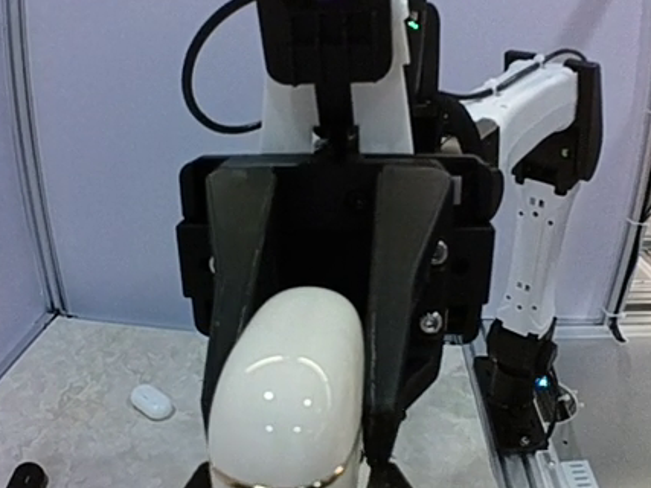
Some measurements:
Determine the distance from pixel (427, 439) to pixel (351, 229). Measure in m. No need to be exact. Tell me briefly.
Close to 0.54 meters.
Length of the straight line joining pixel (22, 159) and pixel (587, 305), in m? No need to be exact. Tell me briefly.
Roughly 1.01 meters in a straight line.
Tell me if pixel (427, 439) is farther away than pixel (22, 159).
nope
Answer this for the image: pixel (587, 305) closer to the camera than pixel (474, 200)?
nope
Taking depth into account, what's the distance between pixel (394, 130) and pixel (474, 200), in m? No need to be exact. Tell me briefly.
roughly 0.03 meters
How far does the camera sit from pixel (351, 229), in m? No need to be exact. Tell me briefly.
The depth is 0.15 meters.
Need depth of pixel (377, 118) from the camera. Measure in m. No need to be exact. Tell me briefly.
It's about 0.16 meters away.
Distance of pixel (394, 130) from the lens, in m? No need to be exact. Tell me briefly.
Its depth is about 0.17 meters.
